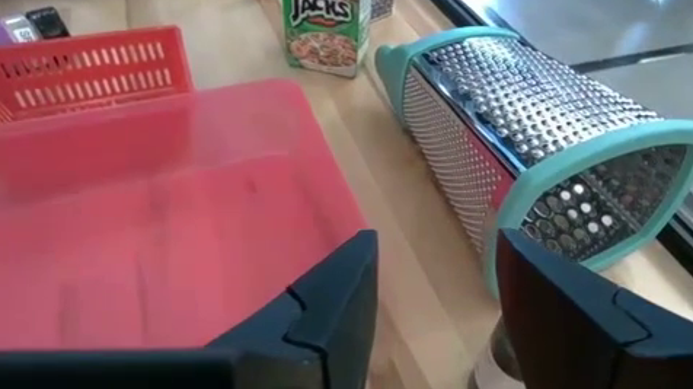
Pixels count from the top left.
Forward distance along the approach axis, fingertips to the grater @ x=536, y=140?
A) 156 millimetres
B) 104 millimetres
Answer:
A
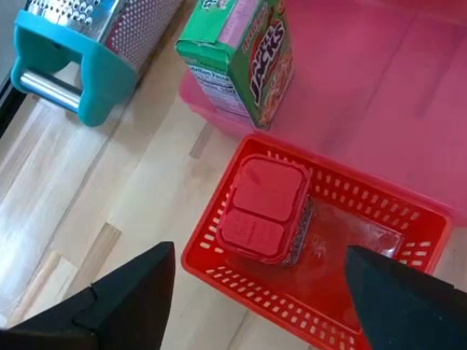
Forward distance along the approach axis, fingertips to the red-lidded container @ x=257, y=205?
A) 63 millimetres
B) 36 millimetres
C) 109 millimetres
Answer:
C
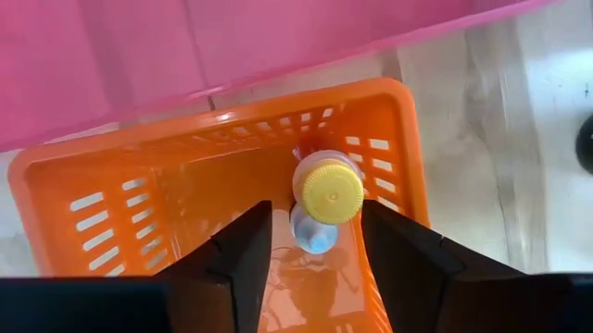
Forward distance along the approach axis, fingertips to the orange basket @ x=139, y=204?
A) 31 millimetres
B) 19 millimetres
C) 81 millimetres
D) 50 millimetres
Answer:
B
